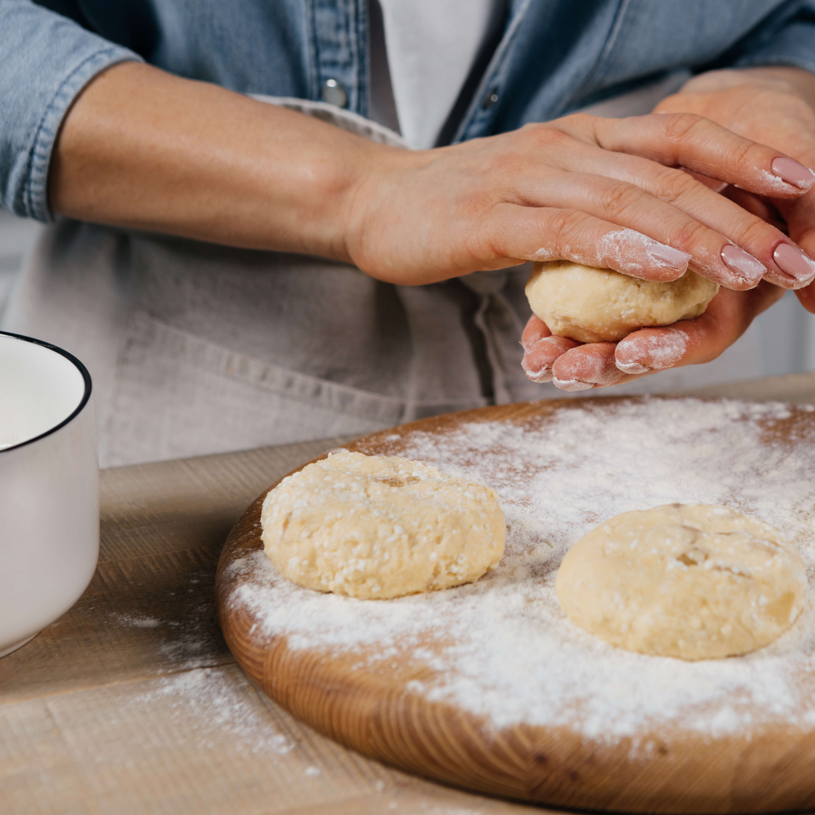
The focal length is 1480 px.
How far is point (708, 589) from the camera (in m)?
0.48
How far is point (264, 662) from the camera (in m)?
0.48
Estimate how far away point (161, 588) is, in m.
0.54
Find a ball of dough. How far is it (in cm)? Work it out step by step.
Location: (683, 582)
Opposite edges: (555, 579), (806, 584)
Apparent size = √((806 − 555)² + (584 − 579)²) = 251 px
Real size ≈ 8.3 cm
Depth = focal length × real size / apparent size = 1480 × 8.3 / 251 = 48.9 cm
